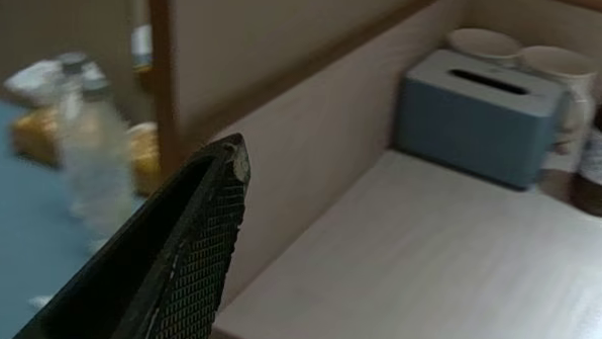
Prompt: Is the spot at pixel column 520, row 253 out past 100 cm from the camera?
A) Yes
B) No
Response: B

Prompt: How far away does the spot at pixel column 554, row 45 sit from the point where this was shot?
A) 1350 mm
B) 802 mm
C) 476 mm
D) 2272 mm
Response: B

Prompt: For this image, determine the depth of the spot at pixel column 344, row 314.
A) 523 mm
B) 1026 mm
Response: A

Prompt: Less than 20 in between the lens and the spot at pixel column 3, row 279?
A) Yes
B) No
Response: B

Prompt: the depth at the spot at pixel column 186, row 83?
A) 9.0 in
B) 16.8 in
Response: B

